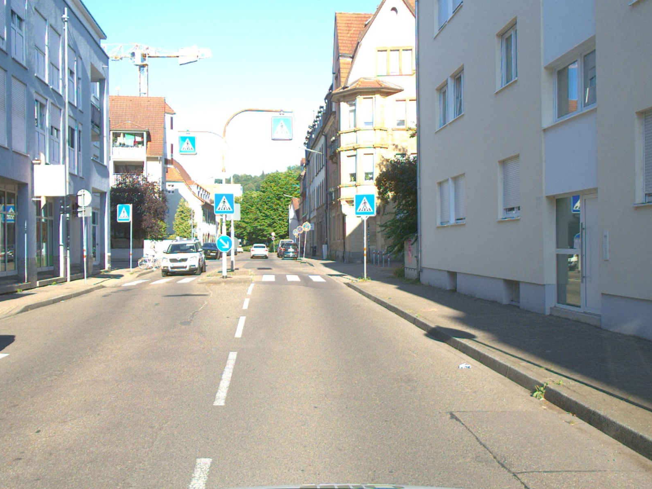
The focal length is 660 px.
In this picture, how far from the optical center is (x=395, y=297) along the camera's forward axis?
17212mm

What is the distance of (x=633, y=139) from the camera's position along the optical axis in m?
9.65

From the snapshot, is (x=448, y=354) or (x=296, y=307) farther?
(x=296, y=307)

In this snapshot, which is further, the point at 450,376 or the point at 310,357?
the point at 310,357

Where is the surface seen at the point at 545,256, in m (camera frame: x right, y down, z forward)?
(4.21, 0.23, 12.70)

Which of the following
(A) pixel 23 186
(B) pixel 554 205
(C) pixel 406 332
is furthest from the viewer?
(A) pixel 23 186

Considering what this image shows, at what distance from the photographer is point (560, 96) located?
12.6 m

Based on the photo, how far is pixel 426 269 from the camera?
2180 centimetres

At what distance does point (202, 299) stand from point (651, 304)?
38.1ft

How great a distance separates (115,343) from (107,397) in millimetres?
3693

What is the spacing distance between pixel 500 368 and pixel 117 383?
14.7 ft

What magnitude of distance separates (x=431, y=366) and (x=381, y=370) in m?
0.74

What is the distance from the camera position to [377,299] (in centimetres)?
1741

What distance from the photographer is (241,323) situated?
12401 millimetres

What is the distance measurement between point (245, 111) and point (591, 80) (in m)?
15.6

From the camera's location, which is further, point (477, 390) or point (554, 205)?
point (554, 205)

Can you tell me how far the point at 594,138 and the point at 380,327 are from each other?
4.74 metres

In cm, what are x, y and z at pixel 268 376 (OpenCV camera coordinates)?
(-64, 142, 742)

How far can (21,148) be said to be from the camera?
836 inches

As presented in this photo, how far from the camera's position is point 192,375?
7.30 metres

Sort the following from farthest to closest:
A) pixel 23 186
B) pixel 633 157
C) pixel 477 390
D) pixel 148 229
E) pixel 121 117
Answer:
pixel 121 117 → pixel 148 229 → pixel 23 186 → pixel 633 157 → pixel 477 390

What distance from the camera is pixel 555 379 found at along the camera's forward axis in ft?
22.0

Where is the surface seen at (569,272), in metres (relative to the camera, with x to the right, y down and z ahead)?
(4.67, 0.50, 12.69)
